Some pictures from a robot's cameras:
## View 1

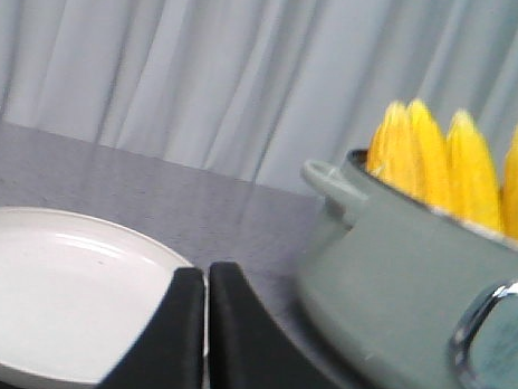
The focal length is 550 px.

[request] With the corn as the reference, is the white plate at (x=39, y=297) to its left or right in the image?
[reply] Left
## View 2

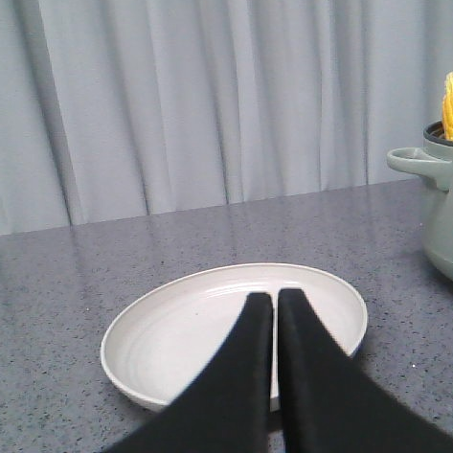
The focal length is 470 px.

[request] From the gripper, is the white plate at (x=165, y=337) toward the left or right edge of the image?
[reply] Left
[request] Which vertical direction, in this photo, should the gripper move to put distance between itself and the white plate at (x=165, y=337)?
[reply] Up
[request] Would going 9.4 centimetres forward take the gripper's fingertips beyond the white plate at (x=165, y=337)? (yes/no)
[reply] No
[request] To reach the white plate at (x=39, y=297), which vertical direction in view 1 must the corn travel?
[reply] Down
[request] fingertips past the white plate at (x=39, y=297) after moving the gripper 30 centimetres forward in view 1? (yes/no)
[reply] Yes
